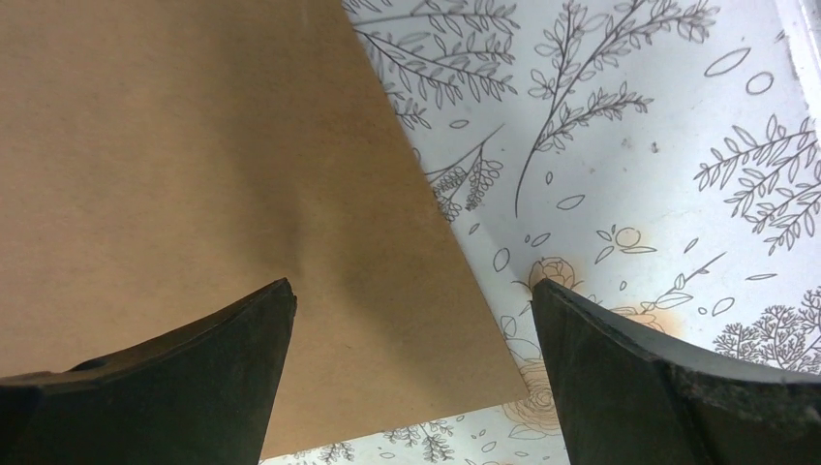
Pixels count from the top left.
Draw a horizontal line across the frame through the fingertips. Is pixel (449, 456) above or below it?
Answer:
below
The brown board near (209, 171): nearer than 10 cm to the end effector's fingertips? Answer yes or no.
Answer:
yes
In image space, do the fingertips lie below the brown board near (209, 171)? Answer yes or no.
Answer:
yes
